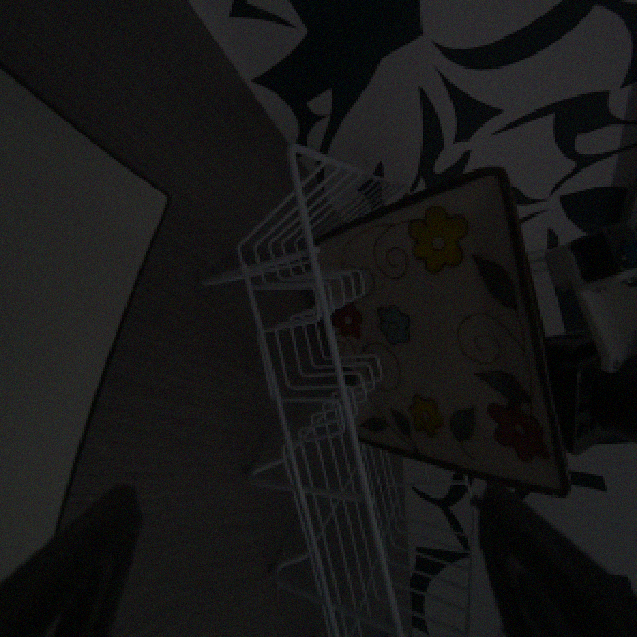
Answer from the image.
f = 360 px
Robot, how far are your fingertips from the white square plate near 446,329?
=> ~226 millimeters
